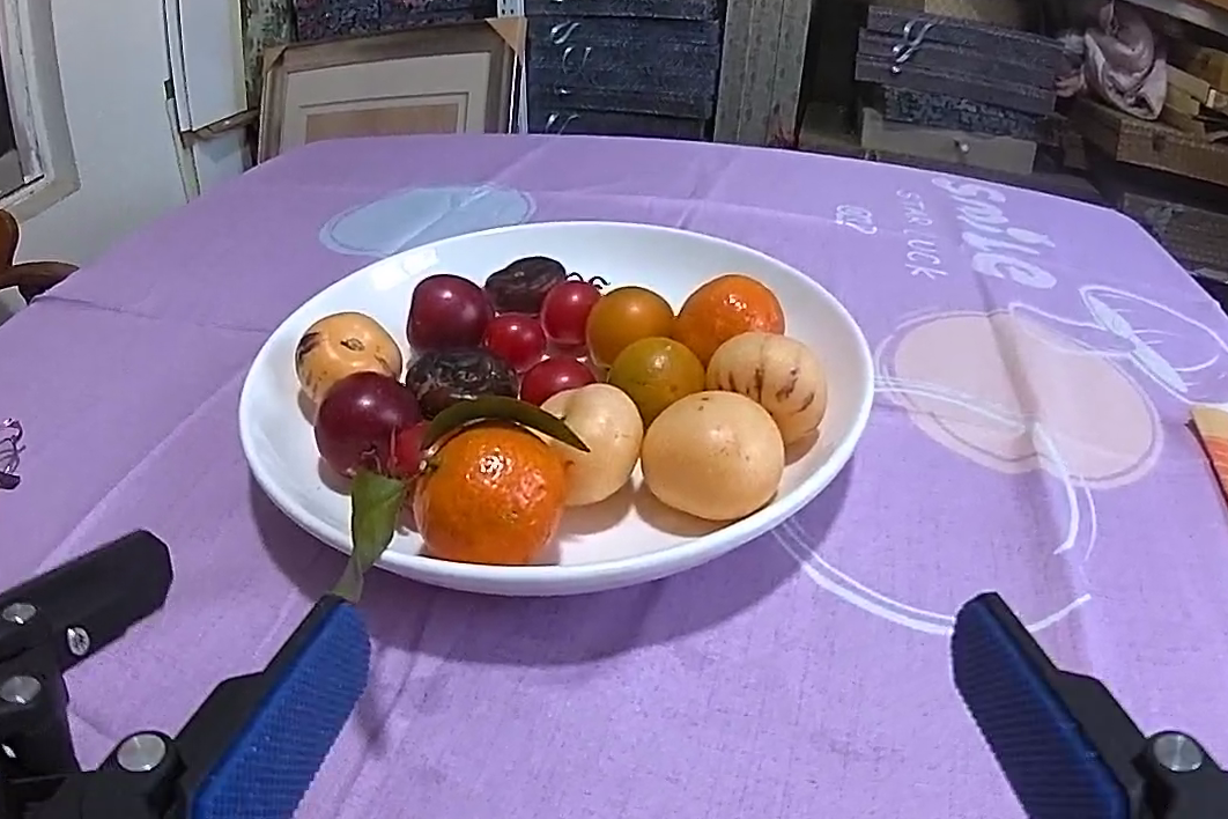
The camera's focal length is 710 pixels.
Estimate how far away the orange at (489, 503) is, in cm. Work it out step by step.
Actual size ~ 3.9 cm
Endpoints: (484, 563), (497, 424)
Size in pixels = sqrt((497 - 484)**2 + (563 - 424)**2) = 140 px
Distance = focal length * actual size / size in pixels = 710 * 3.9 / 140 = 19.8 cm
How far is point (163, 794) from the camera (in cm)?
5.6
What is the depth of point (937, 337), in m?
0.372
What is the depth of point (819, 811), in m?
0.163
